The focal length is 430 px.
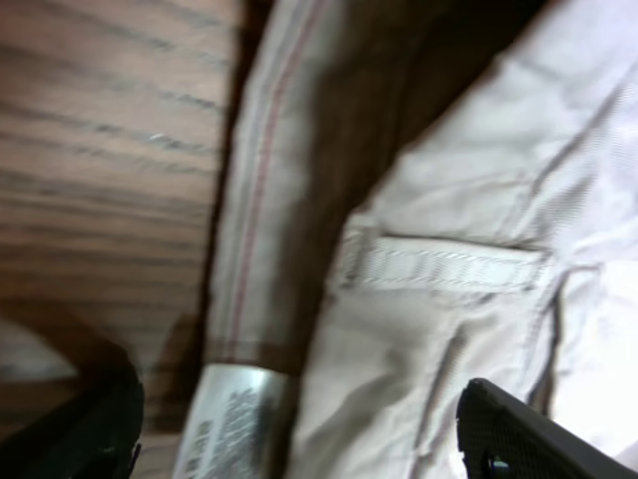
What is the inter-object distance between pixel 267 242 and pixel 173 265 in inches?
0.87

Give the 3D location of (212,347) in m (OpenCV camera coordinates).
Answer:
(-0.026, 0.026, 0.103)

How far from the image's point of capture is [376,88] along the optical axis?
0.345 ft

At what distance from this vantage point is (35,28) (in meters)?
0.07

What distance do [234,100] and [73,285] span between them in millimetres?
50

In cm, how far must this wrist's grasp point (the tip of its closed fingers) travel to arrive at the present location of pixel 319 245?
3.6

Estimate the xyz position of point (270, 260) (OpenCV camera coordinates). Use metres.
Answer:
(-0.012, 0.005, 0.104)

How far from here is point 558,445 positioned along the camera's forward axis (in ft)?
0.21

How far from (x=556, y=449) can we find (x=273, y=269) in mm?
66

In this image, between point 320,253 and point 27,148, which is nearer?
point 27,148

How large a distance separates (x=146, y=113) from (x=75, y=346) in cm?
5.0

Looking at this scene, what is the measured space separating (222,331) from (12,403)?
0.04 metres

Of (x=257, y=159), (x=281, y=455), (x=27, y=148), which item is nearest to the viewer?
(x=27, y=148)

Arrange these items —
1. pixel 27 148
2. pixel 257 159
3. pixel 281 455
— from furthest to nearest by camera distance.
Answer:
1. pixel 281 455
2. pixel 257 159
3. pixel 27 148

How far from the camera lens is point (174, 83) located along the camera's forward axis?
3.22 inches

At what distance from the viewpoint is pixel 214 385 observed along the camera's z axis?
10.0cm

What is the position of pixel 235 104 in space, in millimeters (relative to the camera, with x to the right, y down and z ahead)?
(-17, -28, 89)

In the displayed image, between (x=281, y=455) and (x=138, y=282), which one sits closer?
(x=138, y=282)

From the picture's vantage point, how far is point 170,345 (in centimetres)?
10.0

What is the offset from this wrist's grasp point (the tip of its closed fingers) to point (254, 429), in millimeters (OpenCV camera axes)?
(-12, 15, 16)

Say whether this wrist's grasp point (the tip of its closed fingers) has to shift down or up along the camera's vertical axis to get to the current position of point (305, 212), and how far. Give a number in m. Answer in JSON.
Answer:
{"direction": "up", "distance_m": 0.041}

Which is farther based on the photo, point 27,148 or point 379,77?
point 379,77

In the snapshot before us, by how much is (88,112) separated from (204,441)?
77 millimetres

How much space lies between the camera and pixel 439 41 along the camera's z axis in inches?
4.35

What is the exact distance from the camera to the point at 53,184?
0.252ft

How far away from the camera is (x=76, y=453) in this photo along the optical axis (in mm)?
69

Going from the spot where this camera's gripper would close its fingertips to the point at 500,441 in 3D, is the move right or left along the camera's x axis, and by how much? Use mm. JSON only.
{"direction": "right", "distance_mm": 37}
